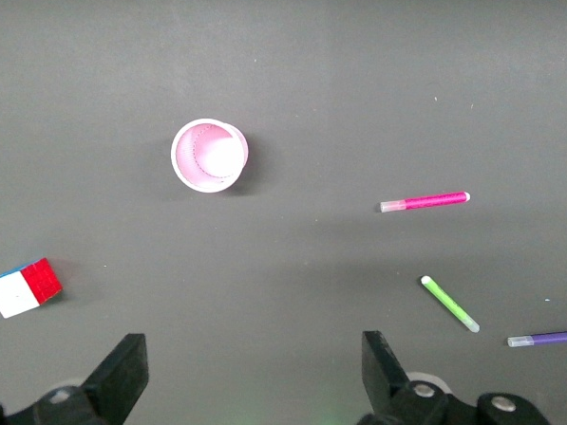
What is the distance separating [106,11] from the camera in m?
0.505

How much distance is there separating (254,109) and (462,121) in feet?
0.995

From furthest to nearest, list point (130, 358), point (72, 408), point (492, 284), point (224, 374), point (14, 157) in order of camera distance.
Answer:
point (224, 374), point (492, 284), point (14, 157), point (130, 358), point (72, 408)

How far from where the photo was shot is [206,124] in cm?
46.9

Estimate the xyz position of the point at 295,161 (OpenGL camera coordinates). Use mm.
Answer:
(18, 76, -551)

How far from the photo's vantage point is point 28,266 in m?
0.549

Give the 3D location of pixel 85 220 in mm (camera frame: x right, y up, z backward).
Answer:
(-312, -13, -571)

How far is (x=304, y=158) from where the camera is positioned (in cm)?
55.0

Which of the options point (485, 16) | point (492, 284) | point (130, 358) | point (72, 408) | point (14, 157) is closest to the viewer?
point (72, 408)

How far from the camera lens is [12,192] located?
0.560 m

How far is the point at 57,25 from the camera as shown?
50.8 centimetres

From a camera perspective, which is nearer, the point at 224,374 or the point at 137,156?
the point at 137,156

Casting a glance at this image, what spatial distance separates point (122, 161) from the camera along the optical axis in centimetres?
55.2

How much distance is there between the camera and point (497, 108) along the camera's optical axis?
0.534 m

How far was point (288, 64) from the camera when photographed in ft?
1.709

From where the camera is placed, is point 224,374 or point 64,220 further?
point 224,374

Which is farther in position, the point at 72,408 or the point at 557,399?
the point at 557,399

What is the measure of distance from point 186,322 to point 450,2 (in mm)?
620

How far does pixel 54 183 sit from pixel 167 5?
0.313m

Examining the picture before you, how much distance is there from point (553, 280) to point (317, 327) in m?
0.389

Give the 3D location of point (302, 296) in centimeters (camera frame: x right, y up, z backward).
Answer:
(3.1, -13.7, -60.1)

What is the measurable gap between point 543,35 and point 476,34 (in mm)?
92

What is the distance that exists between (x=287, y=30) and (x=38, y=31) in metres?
0.348
